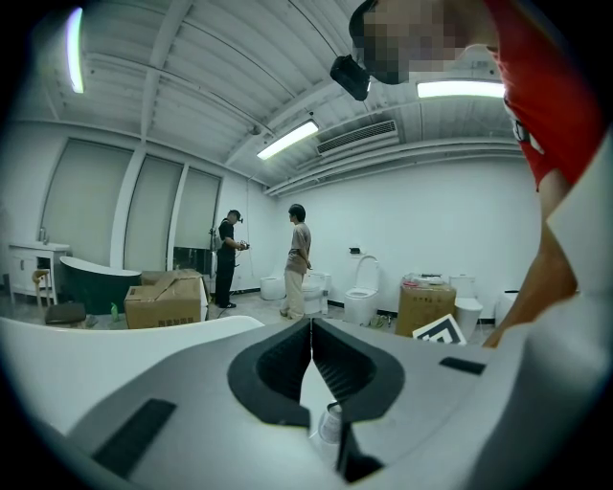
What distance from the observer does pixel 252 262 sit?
3239 mm

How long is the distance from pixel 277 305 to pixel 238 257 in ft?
4.513

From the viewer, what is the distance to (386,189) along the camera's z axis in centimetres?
226.2

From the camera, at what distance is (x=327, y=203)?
2928 mm

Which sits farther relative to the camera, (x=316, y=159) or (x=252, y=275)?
(x=252, y=275)

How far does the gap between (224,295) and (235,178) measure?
8.377 ft

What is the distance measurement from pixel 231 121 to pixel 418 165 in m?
3.139

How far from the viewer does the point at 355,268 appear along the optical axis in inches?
98.38

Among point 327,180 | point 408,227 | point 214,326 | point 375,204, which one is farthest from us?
point 327,180

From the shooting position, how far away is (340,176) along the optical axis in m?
2.719

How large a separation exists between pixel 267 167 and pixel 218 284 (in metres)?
2.645

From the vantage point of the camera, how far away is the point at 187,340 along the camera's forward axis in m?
0.466

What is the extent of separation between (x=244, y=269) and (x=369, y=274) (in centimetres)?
255.5

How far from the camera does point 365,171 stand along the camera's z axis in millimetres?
2420

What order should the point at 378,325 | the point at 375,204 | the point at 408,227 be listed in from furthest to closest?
the point at 375,204 > the point at 408,227 > the point at 378,325

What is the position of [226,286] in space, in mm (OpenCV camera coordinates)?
(-1320, 680, 2144)

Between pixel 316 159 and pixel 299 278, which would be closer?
pixel 299 278

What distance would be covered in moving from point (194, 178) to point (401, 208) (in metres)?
3.922

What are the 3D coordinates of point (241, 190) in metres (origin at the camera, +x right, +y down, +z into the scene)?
(-1.535, -1.284, 3.118)

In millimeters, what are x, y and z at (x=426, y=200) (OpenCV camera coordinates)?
(1920, -721, 1877)

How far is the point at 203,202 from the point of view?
2.529 meters

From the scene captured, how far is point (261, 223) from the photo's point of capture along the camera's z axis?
350.2 cm

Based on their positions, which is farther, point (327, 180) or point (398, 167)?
point (327, 180)
